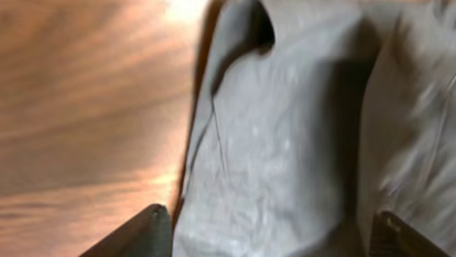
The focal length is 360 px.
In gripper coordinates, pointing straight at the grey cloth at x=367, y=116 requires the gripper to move down.
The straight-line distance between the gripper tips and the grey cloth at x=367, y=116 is 7.6 inches.
